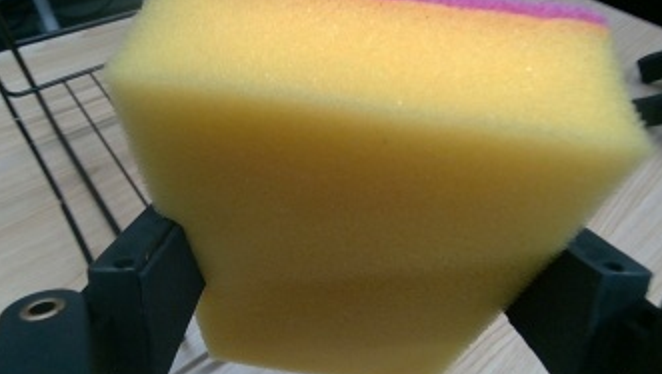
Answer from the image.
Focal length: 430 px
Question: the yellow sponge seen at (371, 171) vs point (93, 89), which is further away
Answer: Between the yellow sponge seen at (371, 171) and point (93, 89), the more distant from the lens is point (93, 89).

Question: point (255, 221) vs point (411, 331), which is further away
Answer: Between point (255, 221) and point (411, 331), the more distant from the lens is point (411, 331).

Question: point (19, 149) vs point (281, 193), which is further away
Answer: Between point (19, 149) and point (281, 193), the more distant from the lens is point (19, 149).

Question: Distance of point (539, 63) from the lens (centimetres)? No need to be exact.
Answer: From where the picture was taken, point (539, 63) is about 5 cm away.

